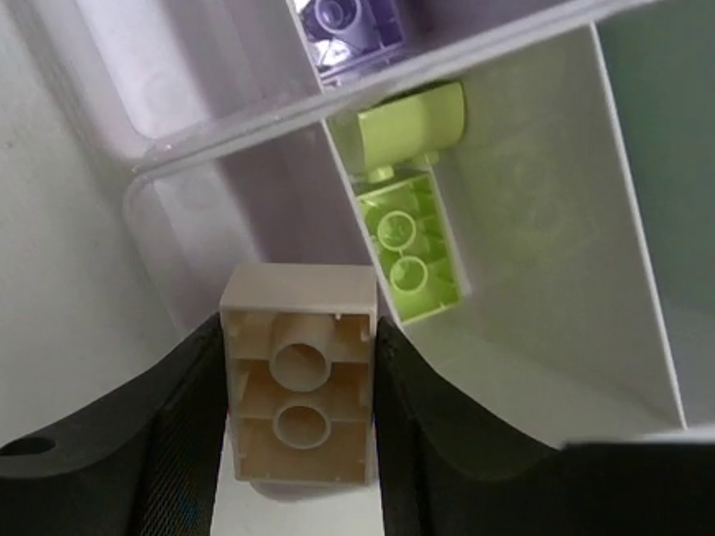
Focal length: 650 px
Q1. Depth estimate for the spot at pixel (676,331), please. Answer in inches. Leave out the unit.
A1. 7.2

Q2. Distance of the spot at pixel (244,60) from the lens, in inches? Leave out the unit.
A2. 8.2

Q3. From where the camera stands, is the spot at pixel (242,497) or the spot at pixel (362,390) closer?
A3. spot at pixel (362,390)

Q4. Looking at this photo, is the spot at pixel (142,124) or the spot at pixel (477,425) farther from where the picture was taken?
A4. spot at pixel (142,124)

